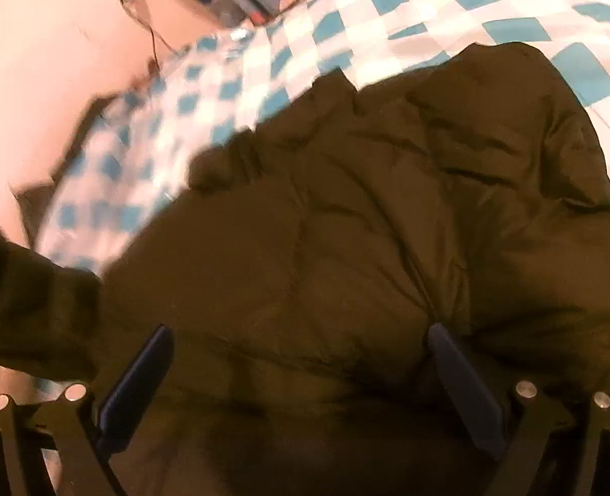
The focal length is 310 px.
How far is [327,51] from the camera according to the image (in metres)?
0.399

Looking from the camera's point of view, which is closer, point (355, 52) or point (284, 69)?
point (355, 52)

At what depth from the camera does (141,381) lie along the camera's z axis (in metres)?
0.078

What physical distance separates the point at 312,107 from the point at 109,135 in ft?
1.764

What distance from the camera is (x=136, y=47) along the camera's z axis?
33.11 inches

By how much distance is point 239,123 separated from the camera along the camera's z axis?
47.8cm

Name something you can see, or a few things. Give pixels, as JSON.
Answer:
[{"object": "blue-and-white checked bed cover", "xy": [492, 0]}, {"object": "black puffer jacket", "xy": [375, 223]}]

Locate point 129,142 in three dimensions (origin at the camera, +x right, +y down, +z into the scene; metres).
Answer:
(-0.392, -0.234, 0.599)

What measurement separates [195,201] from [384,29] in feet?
1.099

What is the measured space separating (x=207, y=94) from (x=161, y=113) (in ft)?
0.415

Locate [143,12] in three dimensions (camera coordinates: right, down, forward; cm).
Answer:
(-53.9, -78.3, 72.8)

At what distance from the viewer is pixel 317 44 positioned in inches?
16.45

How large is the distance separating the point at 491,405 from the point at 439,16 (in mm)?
412

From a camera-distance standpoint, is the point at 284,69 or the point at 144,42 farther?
the point at 144,42

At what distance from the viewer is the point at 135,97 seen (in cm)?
69.3

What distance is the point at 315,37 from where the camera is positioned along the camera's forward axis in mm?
423

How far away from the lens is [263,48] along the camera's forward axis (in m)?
0.519

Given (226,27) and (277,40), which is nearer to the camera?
(277,40)
